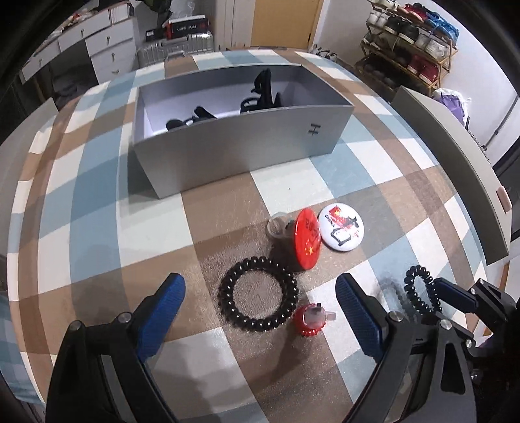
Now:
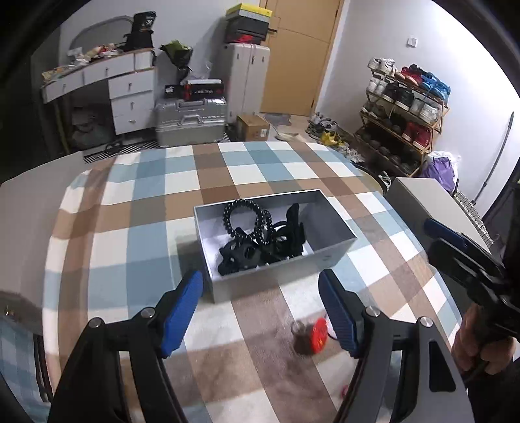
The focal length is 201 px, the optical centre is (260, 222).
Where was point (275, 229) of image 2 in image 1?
[244, 106]
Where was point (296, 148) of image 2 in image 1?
[282, 54]
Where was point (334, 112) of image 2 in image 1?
[333, 45]
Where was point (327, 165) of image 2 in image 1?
[319, 68]
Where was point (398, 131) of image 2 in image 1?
[403, 63]
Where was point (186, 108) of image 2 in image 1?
[169, 46]
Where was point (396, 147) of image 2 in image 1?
[402, 80]
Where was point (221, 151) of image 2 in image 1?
[195, 61]
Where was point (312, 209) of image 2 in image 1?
[296, 91]
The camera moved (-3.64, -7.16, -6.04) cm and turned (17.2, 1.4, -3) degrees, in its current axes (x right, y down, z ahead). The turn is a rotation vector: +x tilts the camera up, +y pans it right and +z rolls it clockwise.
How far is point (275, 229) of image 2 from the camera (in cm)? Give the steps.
Match in image 1: (244, 106)
Lens distortion: too large to triangulate
Estimated depth: about 26.4 cm
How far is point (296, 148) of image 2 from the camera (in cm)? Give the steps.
Match in image 1: (282, 54)
Lens distortion: too large to triangulate
Estimated depth: about 50.6 cm
